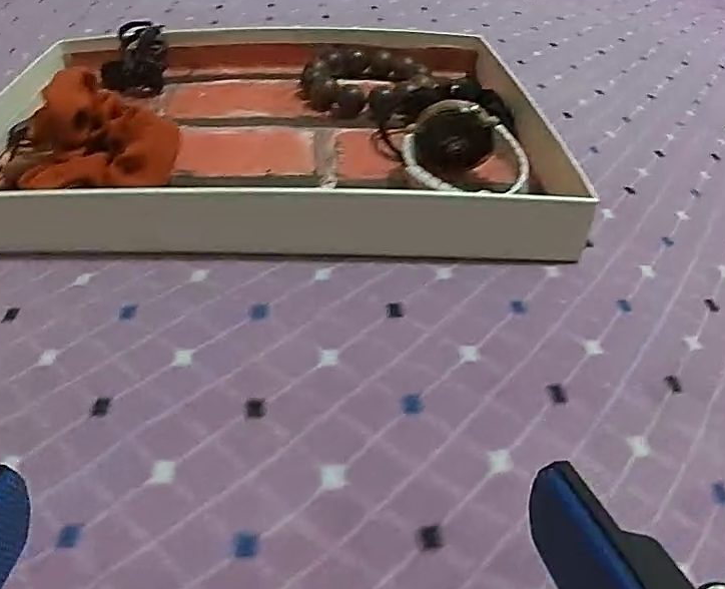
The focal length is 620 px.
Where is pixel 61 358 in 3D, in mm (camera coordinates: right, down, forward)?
(-113, 24, 214)

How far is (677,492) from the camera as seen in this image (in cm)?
18.4

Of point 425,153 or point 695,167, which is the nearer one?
point 425,153

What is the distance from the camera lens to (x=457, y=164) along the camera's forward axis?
12.82 inches

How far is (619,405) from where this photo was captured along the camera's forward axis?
0.700 ft

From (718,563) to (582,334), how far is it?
0.11 m

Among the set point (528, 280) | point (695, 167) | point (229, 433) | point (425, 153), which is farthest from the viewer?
point (695, 167)

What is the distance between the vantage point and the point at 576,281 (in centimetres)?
27.3

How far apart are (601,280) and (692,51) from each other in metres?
0.51

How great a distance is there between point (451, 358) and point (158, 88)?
0.992 ft

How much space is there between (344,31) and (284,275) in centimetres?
26.1

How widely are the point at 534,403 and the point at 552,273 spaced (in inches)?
3.24

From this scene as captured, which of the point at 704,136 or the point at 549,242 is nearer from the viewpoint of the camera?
the point at 549,242

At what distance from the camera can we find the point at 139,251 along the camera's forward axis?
0.879ft

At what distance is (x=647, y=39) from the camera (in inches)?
24.24

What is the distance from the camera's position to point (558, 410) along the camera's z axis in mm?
211

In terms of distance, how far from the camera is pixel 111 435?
0.19m

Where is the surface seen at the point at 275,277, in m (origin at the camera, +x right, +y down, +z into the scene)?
(-0.036, -0.007, 0.260)

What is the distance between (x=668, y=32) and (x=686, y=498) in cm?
67.5

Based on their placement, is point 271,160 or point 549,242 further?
point 271,160

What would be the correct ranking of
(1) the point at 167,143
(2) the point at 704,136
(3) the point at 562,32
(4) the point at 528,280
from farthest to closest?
(3) the point at 562,32 > (2) the point at 704,136 > (1) the point at 167,143 > (4) the point at 528,280

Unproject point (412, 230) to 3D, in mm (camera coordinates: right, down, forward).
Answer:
(22, -27, 268)

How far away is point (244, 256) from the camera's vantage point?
0.27 meters
